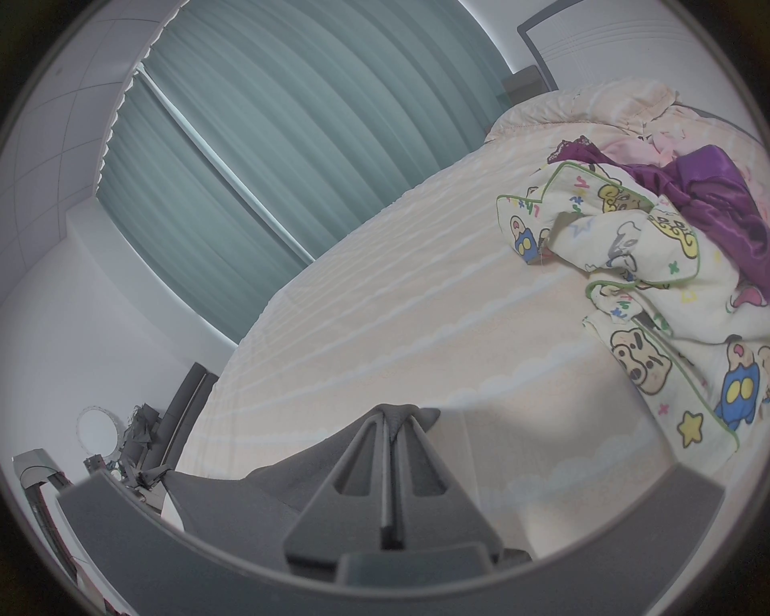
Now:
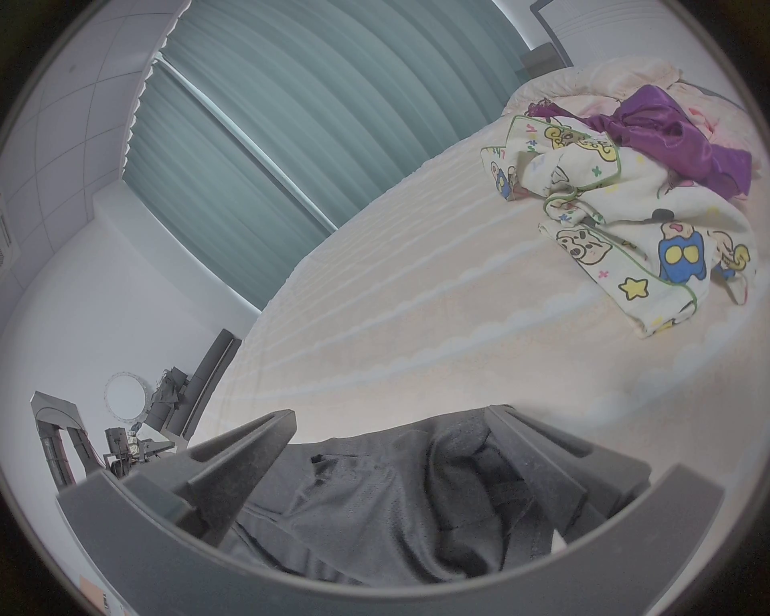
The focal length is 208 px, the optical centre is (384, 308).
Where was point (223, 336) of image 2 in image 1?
[195, 370]
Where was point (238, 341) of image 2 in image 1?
[212, 376]
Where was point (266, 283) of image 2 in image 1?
[238, 313]
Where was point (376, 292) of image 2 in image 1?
[364, 380]
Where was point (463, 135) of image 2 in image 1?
[445, 163]
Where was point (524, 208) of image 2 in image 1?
[554, 280]
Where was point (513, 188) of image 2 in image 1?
[541, 252]
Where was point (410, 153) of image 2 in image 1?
[389, 181]
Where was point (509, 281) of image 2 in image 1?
[553, 410]
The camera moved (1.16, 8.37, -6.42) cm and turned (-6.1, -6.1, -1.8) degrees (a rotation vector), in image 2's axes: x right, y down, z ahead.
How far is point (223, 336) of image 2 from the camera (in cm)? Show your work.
Same point in image 1: (195, 370)
Lens distortion: too large to triangulate
Estimated depth ≈ 192.8 cm
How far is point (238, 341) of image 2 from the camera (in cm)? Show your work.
Same point in image 1: (212, 376)
Lens distortion: too large to triangulate
Estimated depth ≈ 202.5 cm
